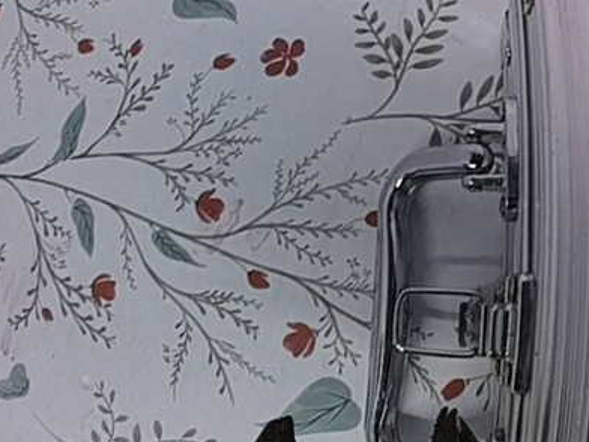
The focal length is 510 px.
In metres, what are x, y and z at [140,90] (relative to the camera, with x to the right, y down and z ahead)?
(-0.062, -0.050, 0.193)

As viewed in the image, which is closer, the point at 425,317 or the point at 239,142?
the point at 425,317

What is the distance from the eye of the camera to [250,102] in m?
0.181

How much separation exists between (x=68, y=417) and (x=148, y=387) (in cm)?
4.2

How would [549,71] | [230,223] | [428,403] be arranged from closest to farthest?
[549,71] → [428,403] → [230,223]

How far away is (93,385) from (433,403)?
0.124 metres

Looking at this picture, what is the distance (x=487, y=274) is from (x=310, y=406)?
0.072m

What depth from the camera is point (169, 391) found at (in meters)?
0.174

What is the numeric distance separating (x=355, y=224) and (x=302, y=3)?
87mm

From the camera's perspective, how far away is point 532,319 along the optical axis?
103 mm

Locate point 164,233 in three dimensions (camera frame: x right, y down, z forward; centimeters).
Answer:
(-4.7, 0.5, 18.2)

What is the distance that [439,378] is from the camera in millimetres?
154

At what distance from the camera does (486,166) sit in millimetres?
134

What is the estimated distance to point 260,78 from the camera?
0.597ft

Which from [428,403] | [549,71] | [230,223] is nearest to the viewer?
[549,71]

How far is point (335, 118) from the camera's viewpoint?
17.3 cm

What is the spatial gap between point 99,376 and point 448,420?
0.140 metres

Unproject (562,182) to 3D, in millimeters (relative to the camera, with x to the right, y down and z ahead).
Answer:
(55, -7, 96)

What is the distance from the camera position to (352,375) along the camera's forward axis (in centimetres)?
16.0

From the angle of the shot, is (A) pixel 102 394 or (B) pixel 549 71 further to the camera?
(A) pixel 102 394

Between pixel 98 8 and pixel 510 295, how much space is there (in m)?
0.202

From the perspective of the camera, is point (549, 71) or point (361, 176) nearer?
point (549, 71)

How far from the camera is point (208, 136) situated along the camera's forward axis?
18.3 cm
